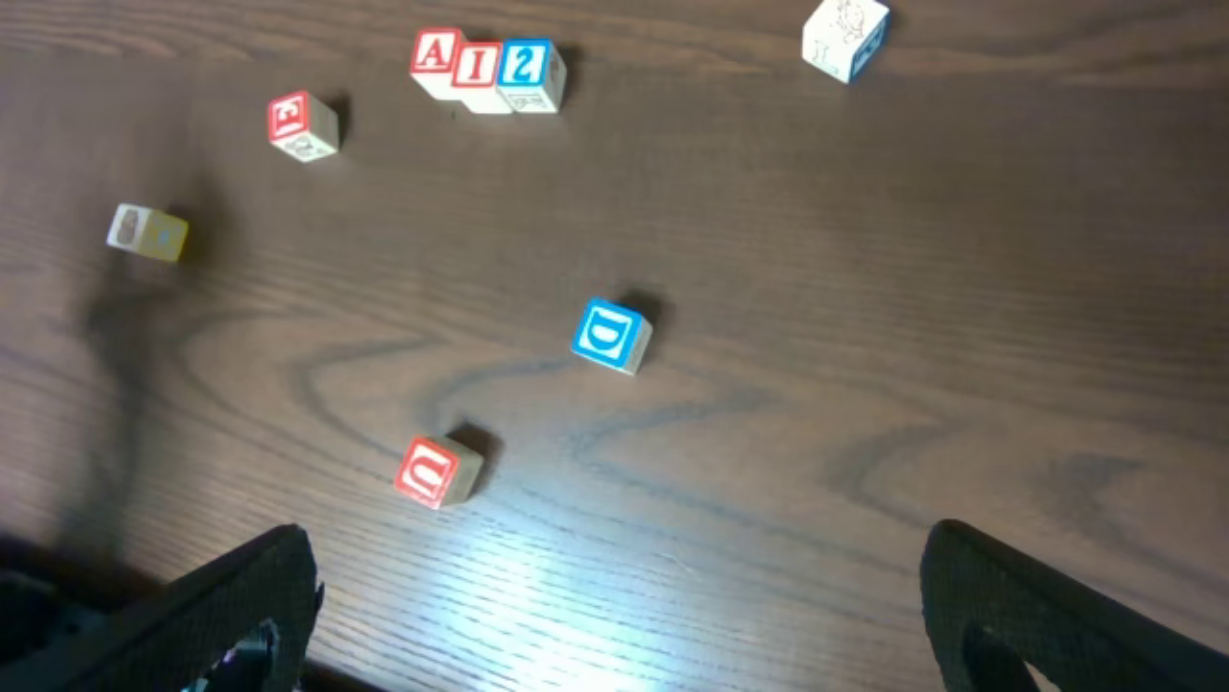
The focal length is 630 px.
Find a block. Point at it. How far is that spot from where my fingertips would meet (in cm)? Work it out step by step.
Where the fingertips would meet: pixel (607, 572), depth ≈ 9.5 cm
Block: pixel (611, 335), depth ≈ 31.6 cm
Ahead = object depth − fingertip depth = 31.6 − 9.5 = 22.1 cm
Right of the fingertips ≈ 0.2 cm
Down from the fingertips ≈ -3.9 cm
Straight-line distance = √(ahead² + right² + down²) = √(22.1² + 0.2² + (-3.9)²) = 22.4 cm
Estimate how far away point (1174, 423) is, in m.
0.27
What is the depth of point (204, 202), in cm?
44.3
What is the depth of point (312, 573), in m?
0.10
